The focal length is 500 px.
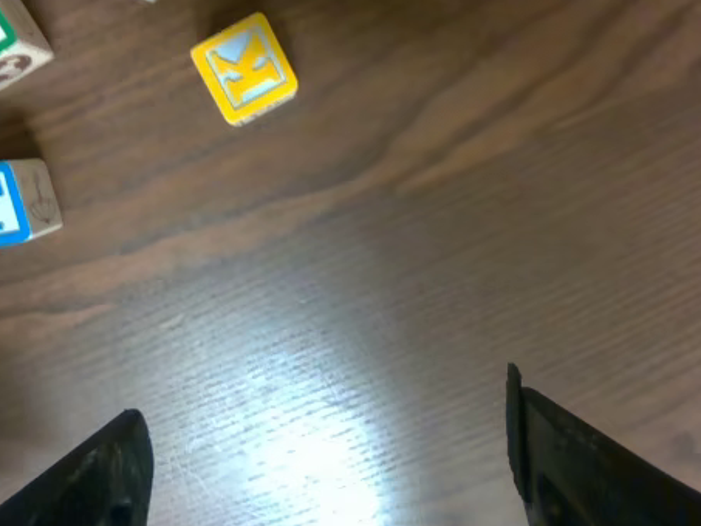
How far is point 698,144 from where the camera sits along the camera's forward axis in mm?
249

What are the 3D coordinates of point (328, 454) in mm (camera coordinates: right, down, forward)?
(-11, 98, 257)

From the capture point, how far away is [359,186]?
229 millimetres

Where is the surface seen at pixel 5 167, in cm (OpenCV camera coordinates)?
(-12.8, -3.5, 17.6)

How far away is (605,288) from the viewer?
25.9cm

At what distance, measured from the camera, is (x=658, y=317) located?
26.7 centimetres

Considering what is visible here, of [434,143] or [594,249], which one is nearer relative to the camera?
[434,143]

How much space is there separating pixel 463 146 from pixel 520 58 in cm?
4.5

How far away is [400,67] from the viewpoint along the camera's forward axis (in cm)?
22.0

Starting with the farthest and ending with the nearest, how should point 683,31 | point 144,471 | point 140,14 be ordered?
point 683,31
point 140,14
point 144,471

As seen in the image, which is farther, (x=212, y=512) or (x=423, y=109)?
(x=212, y=512)

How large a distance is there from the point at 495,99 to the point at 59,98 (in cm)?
18.9

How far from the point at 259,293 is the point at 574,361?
6.49 inches

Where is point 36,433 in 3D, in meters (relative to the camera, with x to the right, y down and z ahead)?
(-0.152, 0.083, 0.231)

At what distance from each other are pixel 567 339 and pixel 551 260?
0.043 m

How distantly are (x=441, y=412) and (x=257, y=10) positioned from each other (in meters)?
0.208

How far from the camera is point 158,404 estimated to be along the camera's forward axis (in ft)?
0.778

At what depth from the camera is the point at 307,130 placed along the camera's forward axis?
22.0 centimetres

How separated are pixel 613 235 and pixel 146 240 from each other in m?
0.222

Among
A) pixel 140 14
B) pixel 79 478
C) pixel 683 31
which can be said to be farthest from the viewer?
pixel 683 31

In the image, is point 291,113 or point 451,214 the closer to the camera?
point 291,113

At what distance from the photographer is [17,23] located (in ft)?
0.569

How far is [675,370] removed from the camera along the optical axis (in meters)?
0.275
